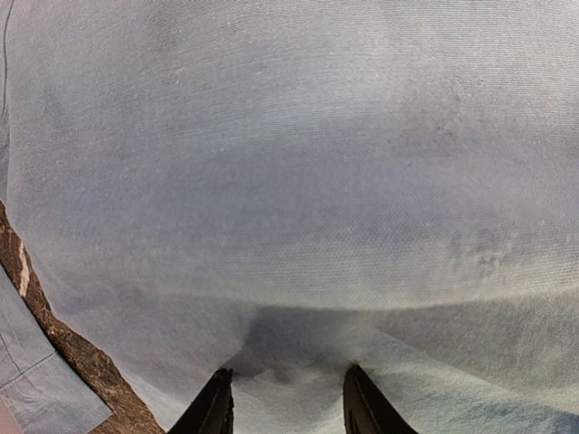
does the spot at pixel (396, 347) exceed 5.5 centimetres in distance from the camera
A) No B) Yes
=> B) Yes
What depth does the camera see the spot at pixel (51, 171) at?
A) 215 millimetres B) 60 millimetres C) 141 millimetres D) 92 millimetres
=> D) 92 millimetres
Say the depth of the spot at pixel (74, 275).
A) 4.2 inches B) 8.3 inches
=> A) 4.2 inches
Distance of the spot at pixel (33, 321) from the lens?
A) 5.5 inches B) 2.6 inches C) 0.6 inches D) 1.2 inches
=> A) 5.5 inches
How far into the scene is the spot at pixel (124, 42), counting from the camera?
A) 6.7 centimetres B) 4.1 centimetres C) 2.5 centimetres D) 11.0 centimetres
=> A) 6.7 centimetres
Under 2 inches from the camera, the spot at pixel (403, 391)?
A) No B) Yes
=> A) No
